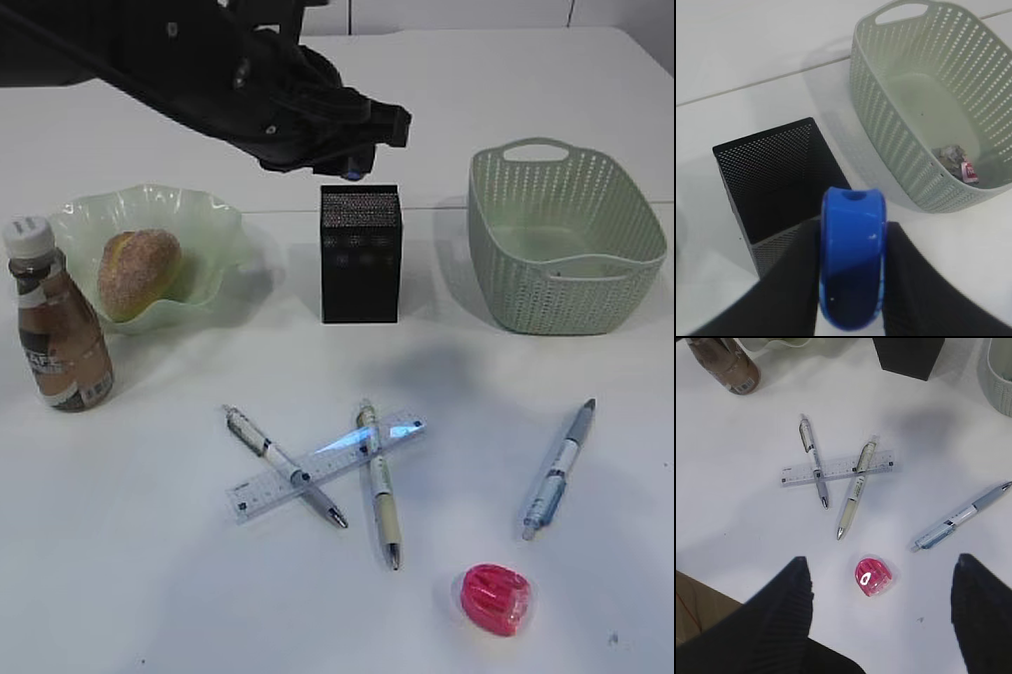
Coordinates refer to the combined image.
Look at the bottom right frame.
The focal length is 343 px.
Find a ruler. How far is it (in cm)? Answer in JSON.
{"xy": [838, 468], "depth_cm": 46.6}
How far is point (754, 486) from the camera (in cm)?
49.2
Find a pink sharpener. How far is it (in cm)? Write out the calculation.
Position in the image: (873, 578)
Endpoints: (861, 559), (882, 590)
Span in pixels = √((882 − 861)² + (590 − 559)²) = 37 px
Actual span ≈ 4.4 cm
Distance from the camera = focal length × actual span / span in pixels = 343 × 4.4 / 37 = 40.8 cm
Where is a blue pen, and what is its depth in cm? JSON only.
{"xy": [961, 516], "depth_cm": 41.1}
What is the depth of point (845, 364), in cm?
52.0
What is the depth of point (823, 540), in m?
0.45
